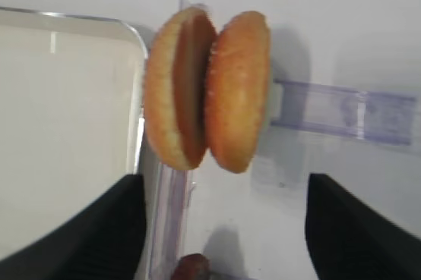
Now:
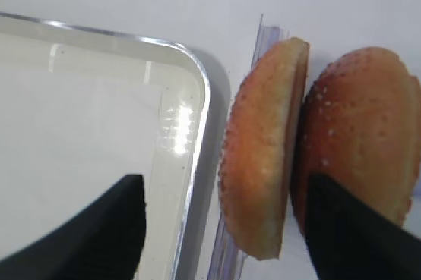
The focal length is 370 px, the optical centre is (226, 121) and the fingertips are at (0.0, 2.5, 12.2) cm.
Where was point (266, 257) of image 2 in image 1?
[178, 165]
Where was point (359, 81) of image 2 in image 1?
[231, 34]
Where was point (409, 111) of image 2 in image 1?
[258, 51]
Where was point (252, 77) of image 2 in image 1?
[156, 35]
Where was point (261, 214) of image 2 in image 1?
[163, 128]
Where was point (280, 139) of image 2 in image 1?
[169, 74]
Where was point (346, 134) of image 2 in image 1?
[220, 71]
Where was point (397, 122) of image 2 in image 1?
[249, 58]
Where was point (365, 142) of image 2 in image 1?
[230, 74]
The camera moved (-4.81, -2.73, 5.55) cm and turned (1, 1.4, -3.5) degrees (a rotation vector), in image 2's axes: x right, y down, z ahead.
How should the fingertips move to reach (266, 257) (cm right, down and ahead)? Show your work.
Match in image 1: (178, 165)
Lens distortion: small
Without the rotation = (178, 165) rotated by (-1, -1.4, 3.5) degrees = (166, 168)
Disparity in x = 166 − 266 = -100 px
Pixels from centre = 166 − 226 = -60 px
Depth = (focal length × move right − pixels from centre × move ahead) ÷ disparity = (370 × (-4.81) − (-60) × 5.55) ÷ (-100) = (-1779.7 − (-333)) ÷ (-100) = -1446.7 ÷ (-100) = 14.5 cm
Right of the camera = (x − centre x) × depth ÷ focal length = (266 − 226) × 14.5 ÷ 370 = 1.6 cm
Down from the camera = (y − centre y) × depth ÷ focal length = (257 − 121) × 14.5 ÷ 370 = 5.3 cm
From the fingertips = (right, down, depth) − fingertips = (1.6, 5.3, 14.5) − (0.0, 2.5, 12.2) = (1.6, 2.8, 2.3) cm
Is that point where the fingertips would close? no
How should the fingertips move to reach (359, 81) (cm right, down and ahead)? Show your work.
Match in image 1: (231, 34)
Lens distortion: small
Without the rotation = (231, 34) rotated by (-1, -1.4, 3.5) degrees = (227, 41)
Disparity in x = 227 − 359 = -132 px
Pixels from centre = 227 − 226 = 1 px
Depth = (focal length × move right − pixels from centre × move ahead) ÷ disparity = (370 × (-4.81) − 1 × 5.55) ÷ (-132) = (-1779.7 − 5.55) ÷ (-132) = -1785.25 ÷ (-132) = 13.5 cm
Right of the camera = (x − centre x) × depth ÷ focal length = (359 − 226) × 13.5 ÷ 370 = 4.9 cm
Down from the camera = (y − centre y) × depth ÷ focal length = (81 − 121) × 13.5 ÷ 370 = -1.5 cm
From the fingertips = (right, down, depth) − fingertips = (4.9, -1.5, 13.5) − (0.0, 2.5, 12.2) = (4.9, -4.0, 1.3) cm
Is that point where the fingertips would close? no
